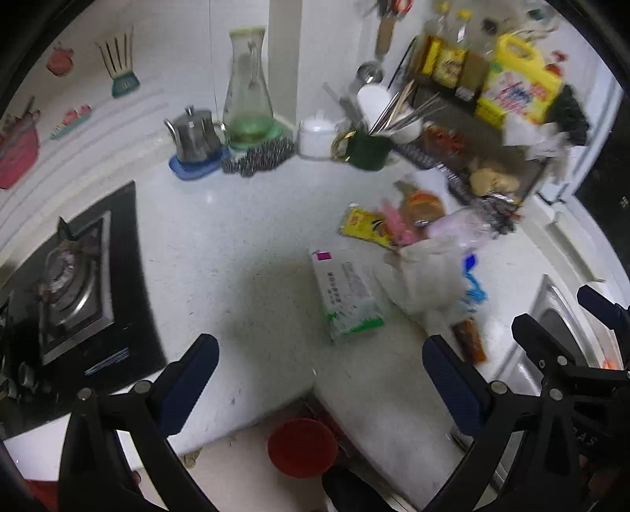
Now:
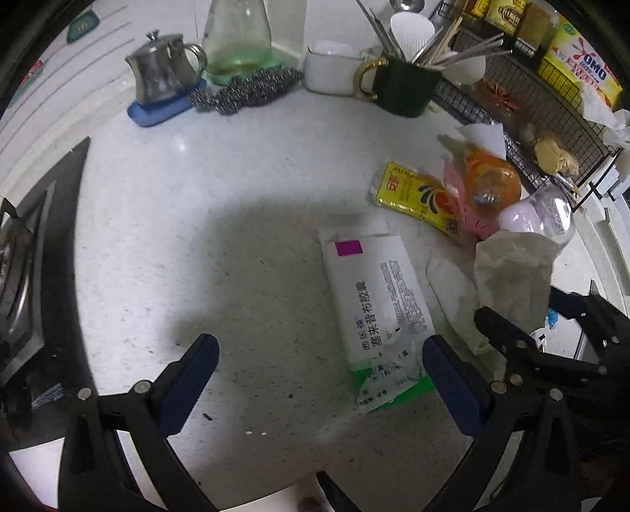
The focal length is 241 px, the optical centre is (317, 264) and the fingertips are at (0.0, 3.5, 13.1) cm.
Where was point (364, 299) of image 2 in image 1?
[331, 280]
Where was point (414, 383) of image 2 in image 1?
[361, 322]
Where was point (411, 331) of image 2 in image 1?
[358, 295]
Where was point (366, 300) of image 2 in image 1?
[333, 280]
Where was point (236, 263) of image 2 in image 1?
[257, 270]
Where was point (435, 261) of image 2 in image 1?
[378, 263]
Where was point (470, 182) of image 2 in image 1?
[408, 213]
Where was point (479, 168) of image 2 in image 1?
[411, 204]
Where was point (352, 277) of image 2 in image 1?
[326, 270]
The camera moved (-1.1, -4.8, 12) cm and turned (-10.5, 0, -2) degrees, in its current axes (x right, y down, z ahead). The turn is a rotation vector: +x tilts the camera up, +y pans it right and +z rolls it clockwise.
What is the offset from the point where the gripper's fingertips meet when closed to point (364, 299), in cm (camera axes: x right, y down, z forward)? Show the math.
Match in image 1: (331, 280)
Lens distortion: small
With the camera's turn undone = (331, 280) rotated by (10.5, 0, 2) degrees = (331, 236)
Shift in y = 236 − 299 = -63 px
Pixels from centre = 236 − 264 = -28 px
Depth = (focal length × move down − pixels from centre × move ahead) / shift = (241 × (-4.8) − (-28) × 12) / (-63) = (-1156.8 − (-336)) / (-63) = -820.8 / (-63) = 13.0 cm
Right of the camera = (x − centre x) × depth / focal length = (364 − 317) × 13.0 / 241 = 2.5 cm
Down from the camera = (y − centre y) × depth / focal length = (299 − 264) × 13.0 / 241 = 1.9 cm
From the fingertips = (right, down, depth) − fingertips = (2.5, 1.9, 13.0) − (0.0, 3.5, 13.1) = (2.5, -1.6, -0.1) cm
Would closing now pinch that exact spot? maybe
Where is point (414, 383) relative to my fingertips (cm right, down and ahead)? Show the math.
Match in image 1: (361, 322)
Lens distortion: too large to triangulate
Depth by eye ≈ 11.7 cm
Right of the camera ≈ 5.6 cm
Down from the camera ≈ 6.8 cm
From the fingertips = (right, down, depth) − fingertips = (5.6, 6.8, 11.7) − (0.0, 3.5, 13.1) = (5.6, 3.3, -1.4) cm
Would closing now pinch that exact spot? no
